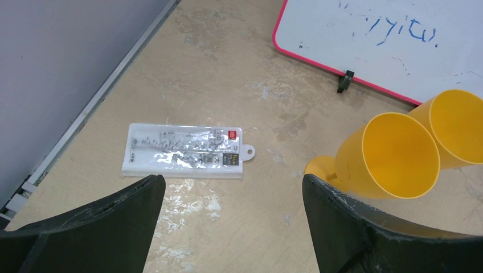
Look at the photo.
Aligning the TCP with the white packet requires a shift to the left.
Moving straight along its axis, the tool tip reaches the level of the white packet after 15.3 cm.
